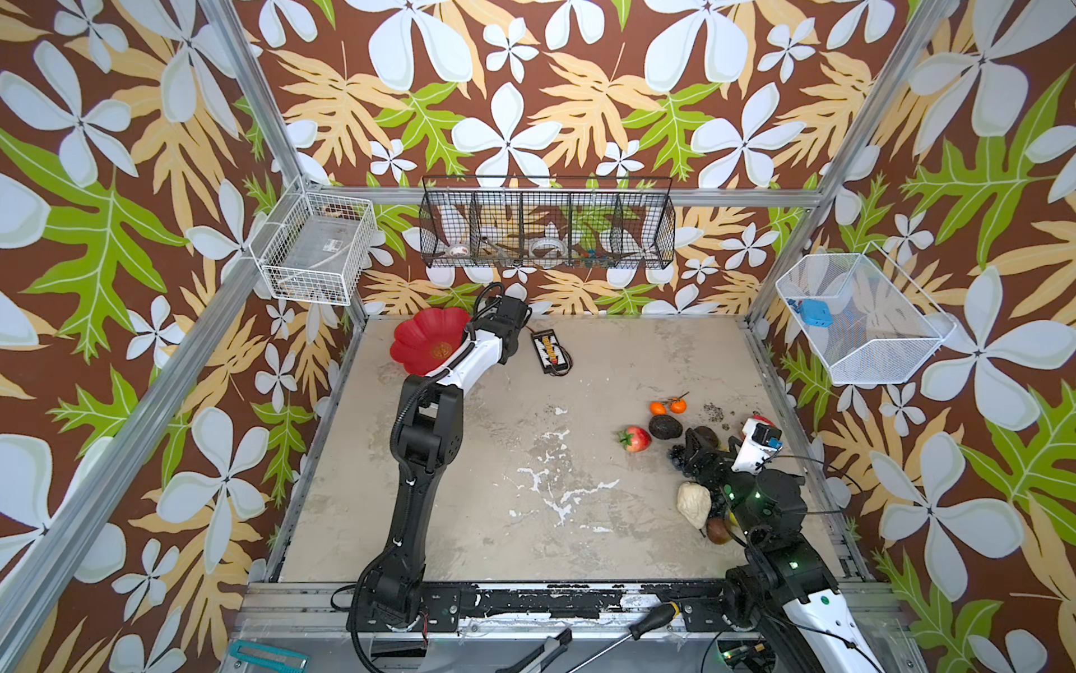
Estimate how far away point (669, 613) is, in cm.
73.4
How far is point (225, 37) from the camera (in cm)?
69.9
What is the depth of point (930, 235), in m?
0.694
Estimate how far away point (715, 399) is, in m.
1.056
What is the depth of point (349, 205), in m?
0.930
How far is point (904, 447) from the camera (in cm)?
75.1
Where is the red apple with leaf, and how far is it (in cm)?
(634, 439), 93.0 cm
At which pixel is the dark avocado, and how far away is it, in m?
(664, 427), 0.943 m
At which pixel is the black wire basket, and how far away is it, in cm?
(581, 223), 98.5 cm
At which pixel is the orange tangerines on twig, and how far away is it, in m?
(677, 405), 1.011 m
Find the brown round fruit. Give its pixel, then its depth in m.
(718, 533), 0.804 m
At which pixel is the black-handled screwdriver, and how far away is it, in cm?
(654, 621), 73.0 cm
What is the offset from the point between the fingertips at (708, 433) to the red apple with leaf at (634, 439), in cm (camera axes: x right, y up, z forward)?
-10.7, -4.0, 14.8
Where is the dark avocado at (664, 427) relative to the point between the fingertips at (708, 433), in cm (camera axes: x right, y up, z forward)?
-3.4, -1.4, 16.1
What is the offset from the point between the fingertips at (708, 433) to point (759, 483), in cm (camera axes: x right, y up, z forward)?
-1.2, -3.4, -20.0
